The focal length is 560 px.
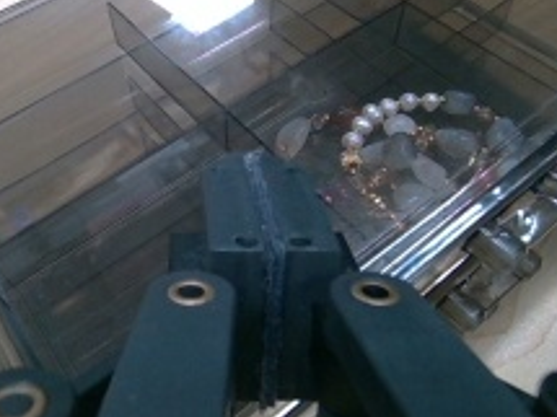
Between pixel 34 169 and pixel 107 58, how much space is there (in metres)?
0.05

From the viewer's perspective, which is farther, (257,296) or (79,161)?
(79,161)

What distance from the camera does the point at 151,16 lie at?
192mm

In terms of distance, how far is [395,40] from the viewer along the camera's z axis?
27.5 cm

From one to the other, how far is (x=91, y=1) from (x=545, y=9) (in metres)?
0.17

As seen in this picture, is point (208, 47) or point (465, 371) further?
point (208, 47)

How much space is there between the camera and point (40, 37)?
0.542 feet

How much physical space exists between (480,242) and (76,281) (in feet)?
0.47

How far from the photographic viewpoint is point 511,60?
24.9 centimetres

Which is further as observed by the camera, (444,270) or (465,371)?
(444,270)

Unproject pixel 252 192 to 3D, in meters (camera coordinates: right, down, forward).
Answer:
(-0.005, -0.003, 0.099)

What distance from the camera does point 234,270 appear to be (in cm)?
8.1

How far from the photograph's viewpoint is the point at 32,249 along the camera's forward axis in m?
0.21

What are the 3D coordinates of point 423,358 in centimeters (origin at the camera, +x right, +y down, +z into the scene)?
(1.4, 1.5, 6.1)

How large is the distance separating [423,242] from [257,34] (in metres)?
0.16

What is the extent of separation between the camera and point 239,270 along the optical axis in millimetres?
81

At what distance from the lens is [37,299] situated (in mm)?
198

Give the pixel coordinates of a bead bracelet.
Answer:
(400, 138)
